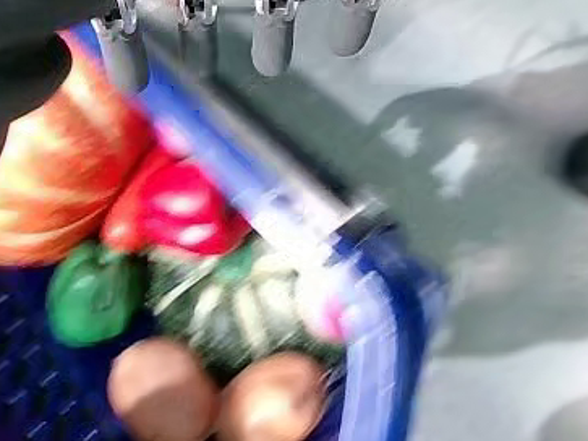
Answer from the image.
The distance between the lens and point (188, 23) is 0.15 m.
From the viewpoint of this photo, point (251, 263) is 0.42 m away.
The distance between the lens and point (480, 42) is 0.53 m.
Measured from the camera, point (128, 312) is 0.44 m away.
